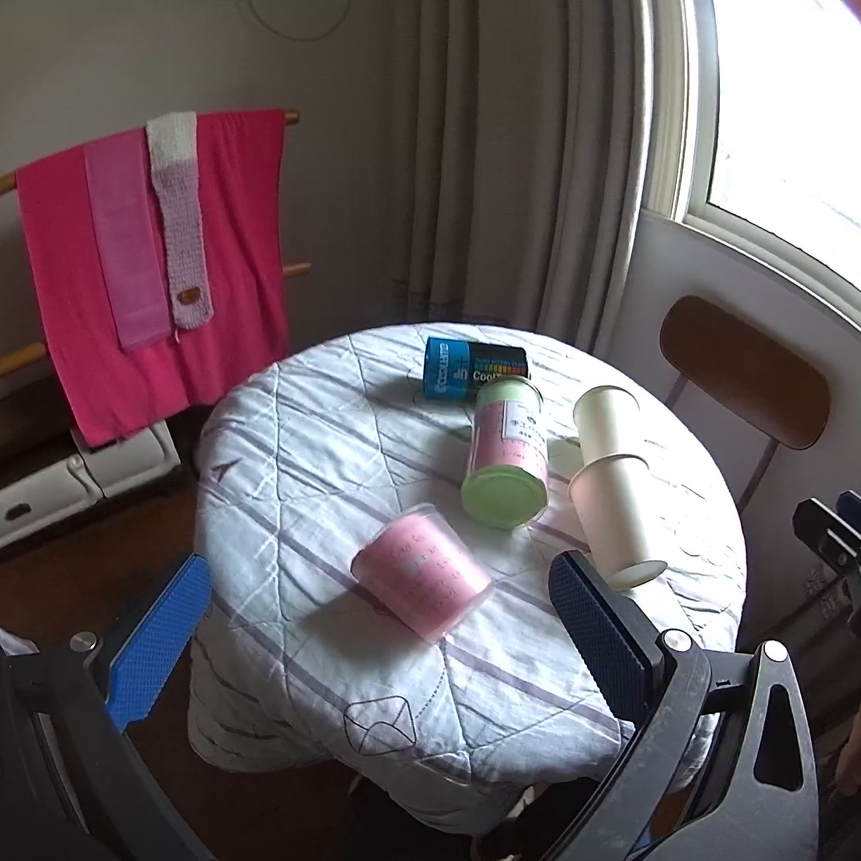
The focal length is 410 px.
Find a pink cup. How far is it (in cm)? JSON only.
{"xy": [417, 566], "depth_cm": 22.1}
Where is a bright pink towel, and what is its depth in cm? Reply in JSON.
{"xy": [119, 393], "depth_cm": 93.4}
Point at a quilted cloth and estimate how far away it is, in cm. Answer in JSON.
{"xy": [328, 440], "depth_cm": 38.3}
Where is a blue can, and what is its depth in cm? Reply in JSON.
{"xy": [457, 369], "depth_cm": 40.5}
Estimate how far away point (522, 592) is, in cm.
26.1
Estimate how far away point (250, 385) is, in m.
0.47
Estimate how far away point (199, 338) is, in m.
1.00
